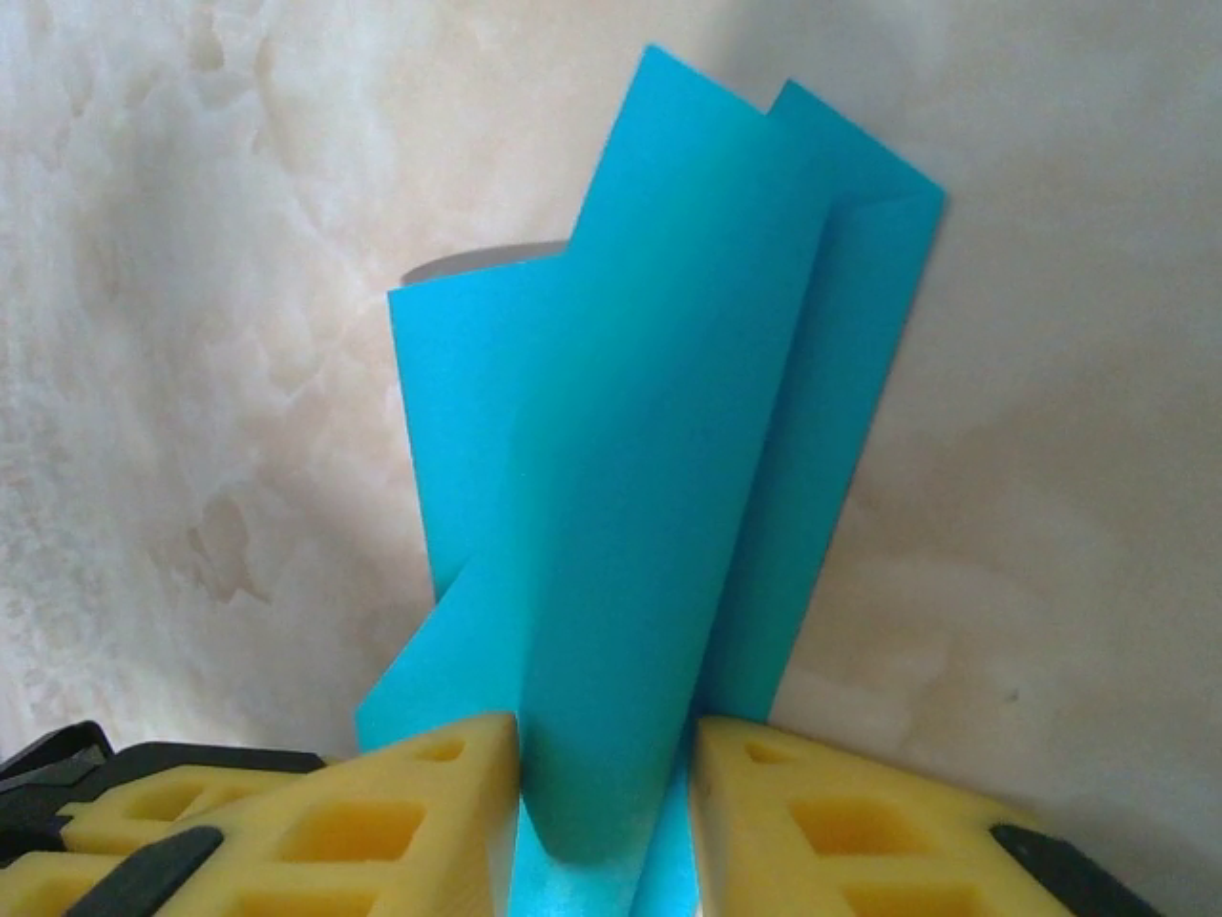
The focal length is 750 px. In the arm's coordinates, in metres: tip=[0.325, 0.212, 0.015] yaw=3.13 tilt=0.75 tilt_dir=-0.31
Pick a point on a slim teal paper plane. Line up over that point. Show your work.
Slim teal paper plane: at (642, 402)
Spot straight below the gripper: (616, 750)
Offset right in the picture: about 0.007 m
Offset up in the picture: about 0.045 m
Picture right, in the arm's axes = (cos(yaw), sin(yaw)) = (cos(3.13), sin(3.13)) = (-1.000, 0.012)
Picture up, in the arm's axes = (-sin(yaw), cos(yaw)) = (-0.012, -1.000)
Move = offset right * picture right + offset up * picture up = 0.007 * (-1.000, 0.012) + 0.045 * (-0.012, -1.000) = (-0.008, -0.045) m
Target = tip + move = (0.325, 0.212) + (-0.008, -0.045) = (0.317, 0.167) m
Length of the move = sqrt((-0.008)^2 + (-0.045)^2) = 0.046 m
Lined up already (within 0.02 m)? 0.046 >= 0.02, so no
